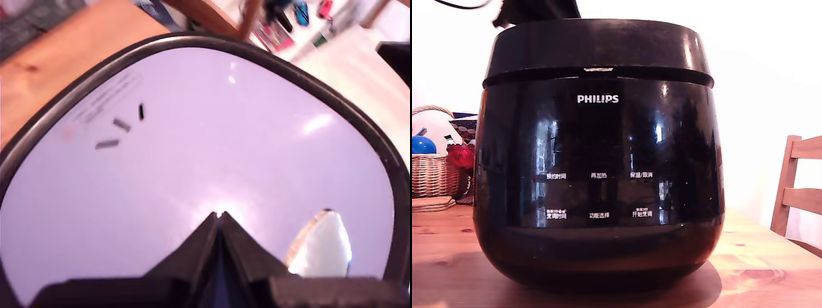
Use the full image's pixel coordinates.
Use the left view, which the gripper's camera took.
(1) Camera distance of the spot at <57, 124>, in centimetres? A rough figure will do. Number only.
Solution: 18
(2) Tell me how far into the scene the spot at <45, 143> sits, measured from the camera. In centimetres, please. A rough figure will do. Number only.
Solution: 17
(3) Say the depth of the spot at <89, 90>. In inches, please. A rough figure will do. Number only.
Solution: 7
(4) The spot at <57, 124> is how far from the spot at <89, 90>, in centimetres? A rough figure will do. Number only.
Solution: 3
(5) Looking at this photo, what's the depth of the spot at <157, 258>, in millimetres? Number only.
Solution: 149
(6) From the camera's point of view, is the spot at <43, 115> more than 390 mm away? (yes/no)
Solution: No.
